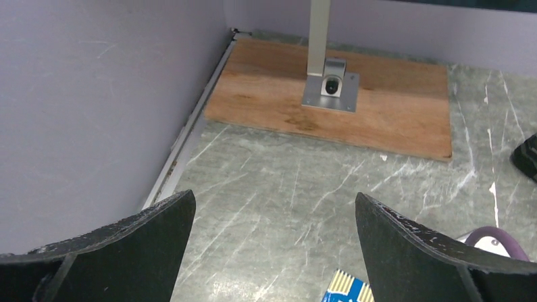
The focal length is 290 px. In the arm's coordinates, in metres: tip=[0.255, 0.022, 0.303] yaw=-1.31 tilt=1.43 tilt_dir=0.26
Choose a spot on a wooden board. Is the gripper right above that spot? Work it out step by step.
Wooden board: pixel (398, 123)
Going straight down, the gripper lands at: (279, 287)
Error right in the picture ≈ 0.208 m
Error up in the picture ≈ 0.272 m
Picture right, in the arm's axes = (cos(yaw), sin(yaw)) = (cos(-1.31), sin(-1.31)) = (0.258, -0.966)
Picture up, in the arm's axes = (-sin(yaw), cos(yaw)) = (0.966, 0.258)
Move = error right × picture right + error up × picture up = 0.208 × (0.258, -0.966) + 0.272 × (0.966, 0.258) = (0.316, -0.131) m
Target = tip + move = (0.255, 0.022) + (0.316, -0.131) = (0.571, -0.109) m
Distance to move = √(0.316² + (-0.131)²) = 0.342 m
Lined up (within 0.02 m)? 0.342 ≥ 0.02, so no
